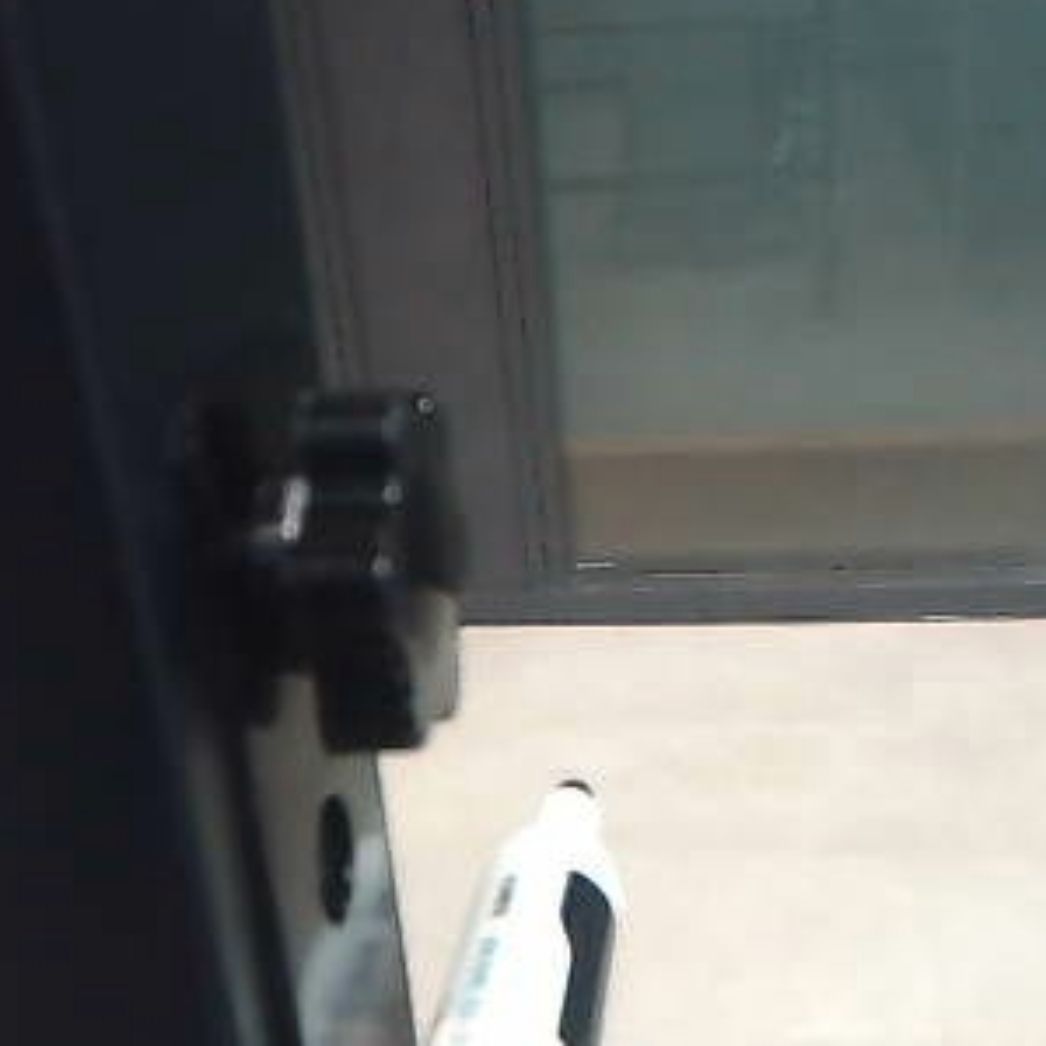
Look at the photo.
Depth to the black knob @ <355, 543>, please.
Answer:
Approximately 90 mm.
